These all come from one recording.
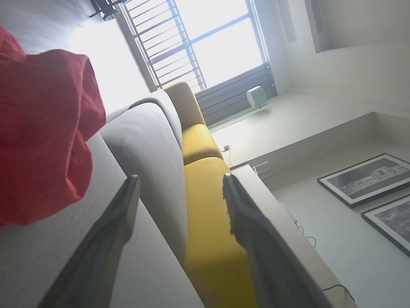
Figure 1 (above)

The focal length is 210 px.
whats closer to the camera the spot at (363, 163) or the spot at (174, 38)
The spot at (363, 163), I think.
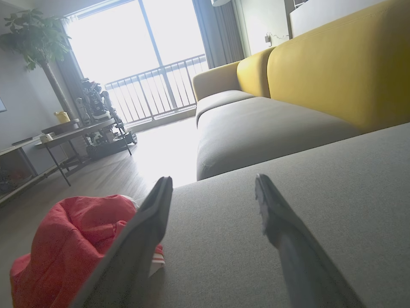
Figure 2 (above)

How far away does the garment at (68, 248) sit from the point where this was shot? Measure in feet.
It's about 0.7 feet away.
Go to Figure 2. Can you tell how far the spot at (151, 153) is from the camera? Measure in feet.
7.6 feet from the camera.
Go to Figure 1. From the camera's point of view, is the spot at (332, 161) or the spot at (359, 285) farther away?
The spot at (332, 161).
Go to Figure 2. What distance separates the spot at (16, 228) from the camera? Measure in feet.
That's 4.9 feet.
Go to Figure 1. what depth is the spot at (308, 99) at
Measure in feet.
That's 10.3 feet.
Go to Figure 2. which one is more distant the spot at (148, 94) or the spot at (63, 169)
I'd go with the spot at (148, 94).
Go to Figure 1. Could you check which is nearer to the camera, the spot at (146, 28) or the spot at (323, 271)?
The spot at (323, 271) is the nearer one.
